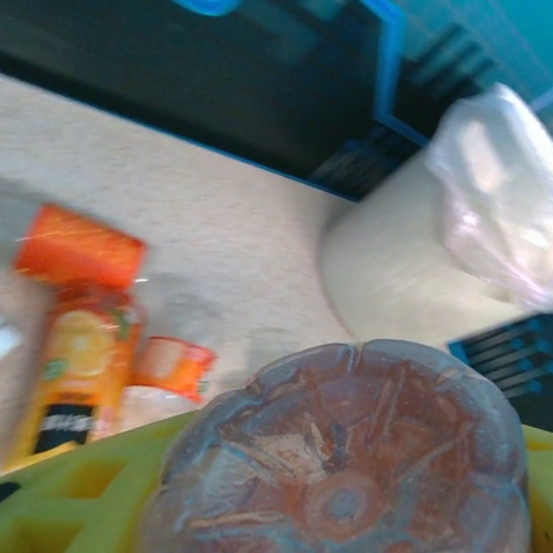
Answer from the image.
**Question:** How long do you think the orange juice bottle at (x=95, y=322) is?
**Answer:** Looks like 4.3 inches.

